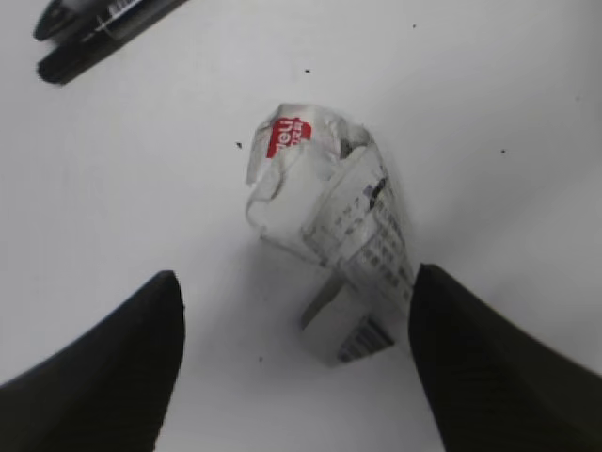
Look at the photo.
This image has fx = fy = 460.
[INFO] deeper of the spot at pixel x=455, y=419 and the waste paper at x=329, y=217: The waste paper at x=329, y=217.
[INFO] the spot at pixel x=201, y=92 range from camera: 0.159 metres.
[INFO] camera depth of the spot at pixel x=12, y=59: 0.161 metres.
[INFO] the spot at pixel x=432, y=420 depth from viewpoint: 0.178 metres.
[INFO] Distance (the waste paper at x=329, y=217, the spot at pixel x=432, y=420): 0.089 metres.
